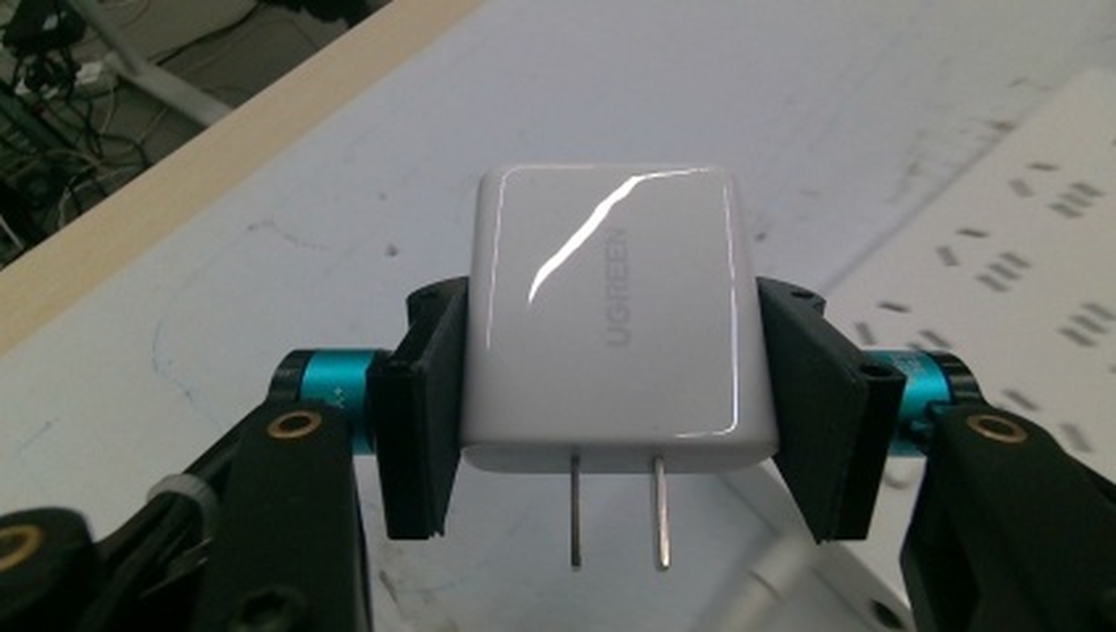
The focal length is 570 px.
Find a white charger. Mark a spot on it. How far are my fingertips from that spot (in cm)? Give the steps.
Where the fingertips would meet: at (607, 353), depth ≈ 11.4 cm
White charger: at (617, 388), depth ≈ 9.0 cm
Forward = object depth - fingertip depth = 9.0 - 11.4 = -2.4 cm
Right of the fingertips ≈ 0.0 cm
Down from the fingertips ≈ 0.4 cm
Distance = √(forward² + right² + down²) = √((-2.4)² + 0.0² + 0.4²) = 2.4 cm
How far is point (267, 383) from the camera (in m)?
0.212
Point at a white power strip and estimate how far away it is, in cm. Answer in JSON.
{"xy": [985, 285], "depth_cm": 17.3}
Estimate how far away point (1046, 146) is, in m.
0.199
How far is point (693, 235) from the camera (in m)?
0.102
